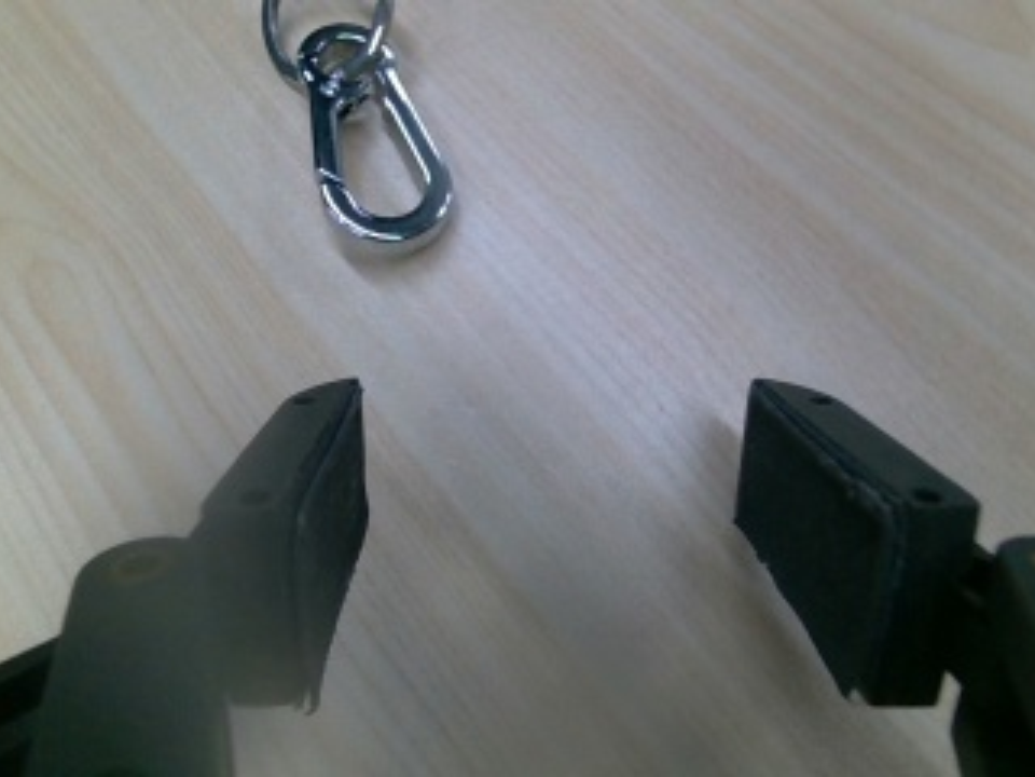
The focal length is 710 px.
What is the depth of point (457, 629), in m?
0.117
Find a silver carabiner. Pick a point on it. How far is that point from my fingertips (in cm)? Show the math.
Where the fingertips would meet: at (546, 429), depth ≈ 11.2 cm
Silver carabiner: at (389, 234), depth ≈ 12.3 cm
Ahead = object depth - fingertip depth = 12.3 - 11.2 = 1.1 cm
Right of the fingertips ≈ -2.6 cm
Down from the fingertips ≈ -3.3 cm
Total distance = √(ahead² + right² + down²) = √(1.1² + (-2.6)² + (-3.3)²) = 4.3 cm
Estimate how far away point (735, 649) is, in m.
0.111
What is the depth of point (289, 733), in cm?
11.6
